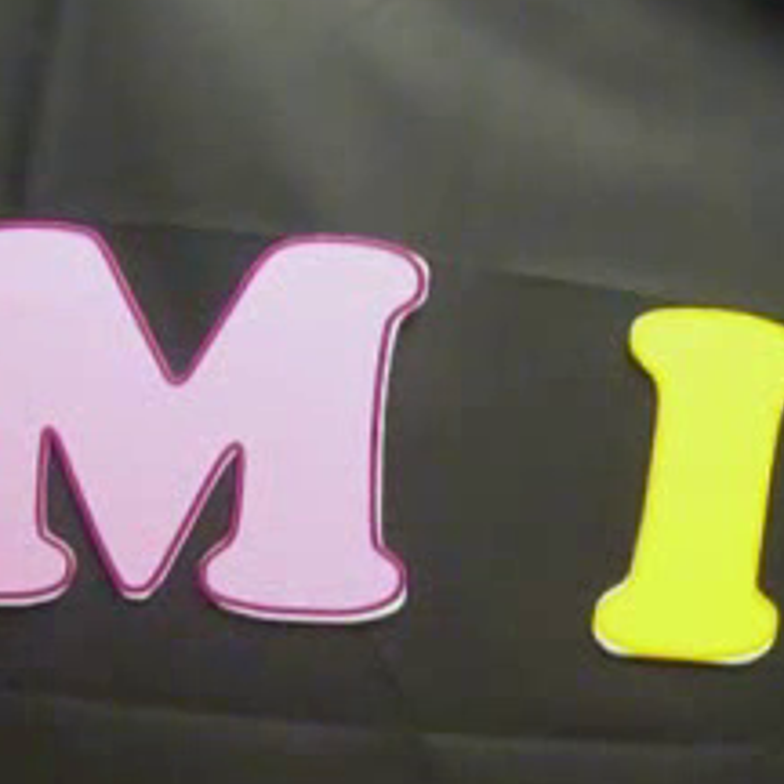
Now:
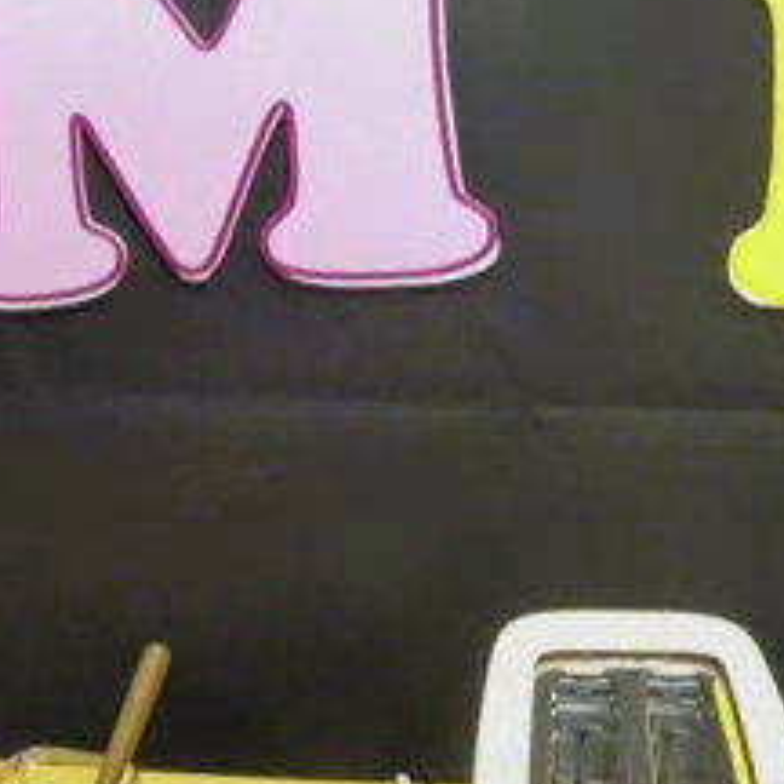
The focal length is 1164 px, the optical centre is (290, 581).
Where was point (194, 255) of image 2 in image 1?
[137, 575]
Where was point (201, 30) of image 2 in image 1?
[173, 364]
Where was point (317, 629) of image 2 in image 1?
out of view
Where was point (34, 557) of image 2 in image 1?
out of view
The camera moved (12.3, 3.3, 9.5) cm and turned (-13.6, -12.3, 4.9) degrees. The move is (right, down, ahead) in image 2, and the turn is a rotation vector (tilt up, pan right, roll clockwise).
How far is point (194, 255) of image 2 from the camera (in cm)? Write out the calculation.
In image 1: (137, 575)
Lens distortion: too large to triangulate
Estimated depth ≈ 75.0 cm
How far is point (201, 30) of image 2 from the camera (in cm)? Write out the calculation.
In image 1: (173, 364)
Lens distortion: too large to triangulate
Estimated depth ≈ 69.6 cm
